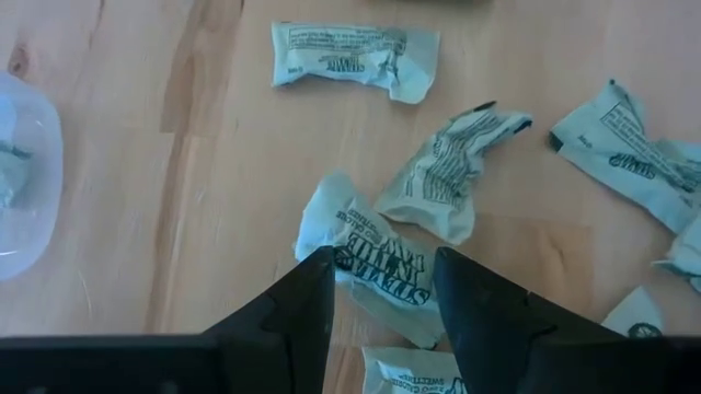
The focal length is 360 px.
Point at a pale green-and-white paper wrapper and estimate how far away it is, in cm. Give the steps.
Position in the image: (424, 198)
Endpoints: (419, 224), (485, 104)
Size in the image = sqrt((485 - 419)^2 + (224 - 104)^2) = 137 px
Real size: about 4.5 cm
Depth = focal length * real size / size in the image = 360 * 4.5 / 137 = 11.8 cm
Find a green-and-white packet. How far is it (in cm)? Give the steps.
Position in the image: (380, 56)
Endpoints: (275, 59), (436, 67)
Size in the image = sqrt((436 - 275)^2 + (67 - 59)^2) = 161 px
Real size: about 5.5 cm
Depth = focal length * real size / size in the image = 360 * 5.5 / 161 = 12.3 cm
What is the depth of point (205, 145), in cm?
12.6
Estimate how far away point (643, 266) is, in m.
0.11
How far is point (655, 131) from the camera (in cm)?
11.8
